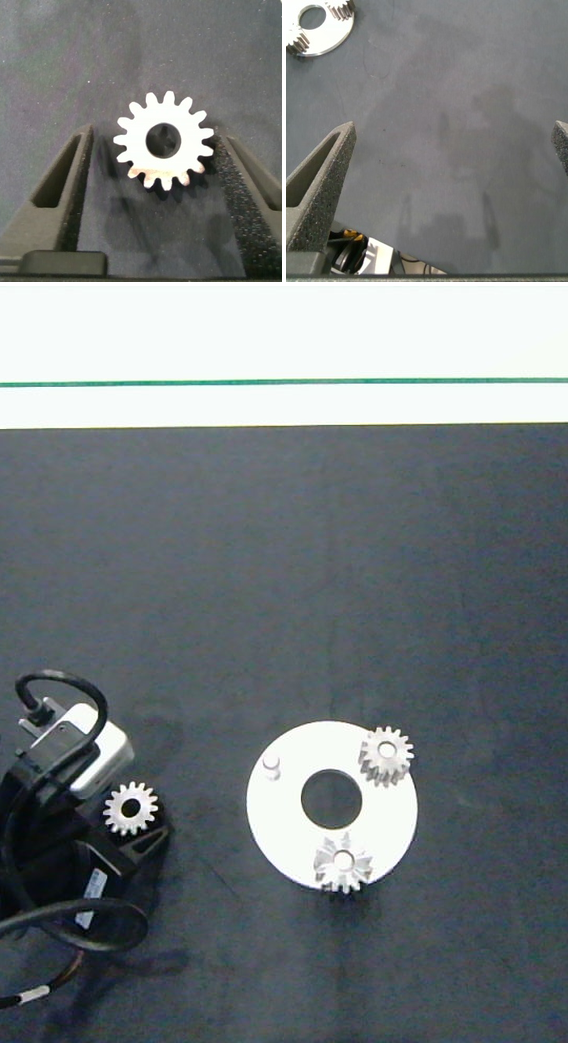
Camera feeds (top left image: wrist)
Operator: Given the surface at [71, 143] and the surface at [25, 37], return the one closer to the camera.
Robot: the surface at [71, 143]
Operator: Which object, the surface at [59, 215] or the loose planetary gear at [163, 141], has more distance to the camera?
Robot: the loose planetary gear at [163, 141]
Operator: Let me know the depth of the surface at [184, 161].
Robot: about 107 millimetres
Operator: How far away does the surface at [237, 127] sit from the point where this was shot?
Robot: about 135 millimetres
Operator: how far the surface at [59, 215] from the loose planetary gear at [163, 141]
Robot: about 75 millimetres
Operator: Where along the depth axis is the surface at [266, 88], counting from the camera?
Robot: about 135 millimetres
